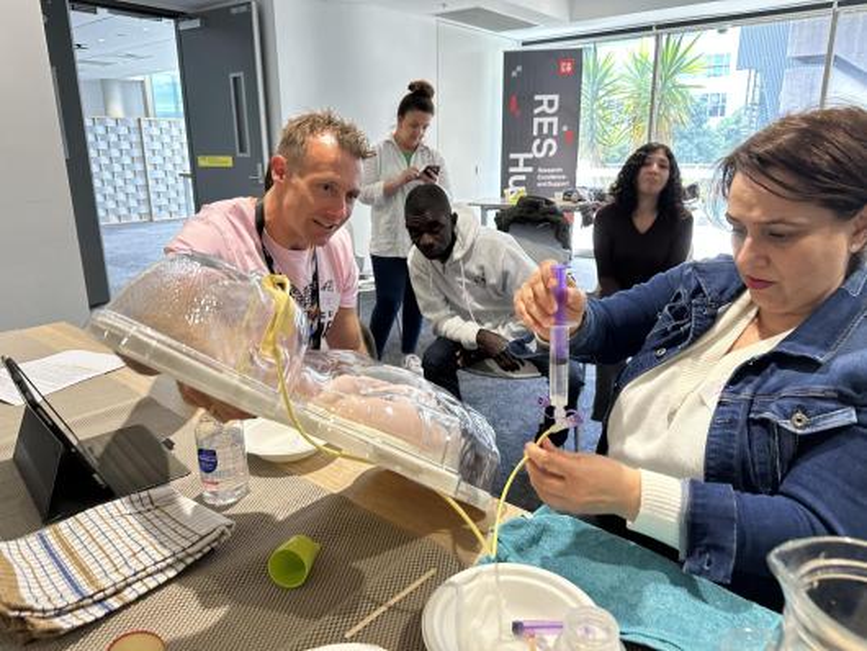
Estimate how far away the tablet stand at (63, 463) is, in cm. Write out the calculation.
Edges: (26, 406), (78, 512)
Physical size ~ 17.1 cm
Apparent size = sqrt((78 - 26)**2 + (512 - 406)**2) = 118 px
Focal length ~ 600 px
Distance from the camera = focal length * physical size / apparent size = 600 * 17.1 / 118 = 86.9 cm
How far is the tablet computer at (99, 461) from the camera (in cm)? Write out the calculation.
Edges: (3, 357), (57, 520)
Physical size ~ 26.6 cm
Apparent size = sqrt((57 - 3)**2 + (520 - 357)**2) = 172 px
Distance from the camera = focal length * physical size / apparent size = 600 * 26.6 / 172 = 92.8 cm
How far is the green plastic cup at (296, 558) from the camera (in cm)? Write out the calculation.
Edges: (303, 534), (280, 588)
Physical size ~ 7.1 cm
Apparent size = sqrt((303 - 280)**2 + (588 - 534)**2) = 59 px
Distance from the camera = focal length * physical size / apparent size = 600 * 7.1 / 59 = 72.2 cm
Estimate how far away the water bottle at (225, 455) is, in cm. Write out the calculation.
Edges: (207, 412), (217, 508)
Physical size ~ 14.6 cm
Apparent size = sqrt((217 - 207)**2 + (508 - 412)**2) = 97 px
Distance from the camera = focal length * physical size / apparent size = 600 * 14.6 / 97 = 90.3 cm
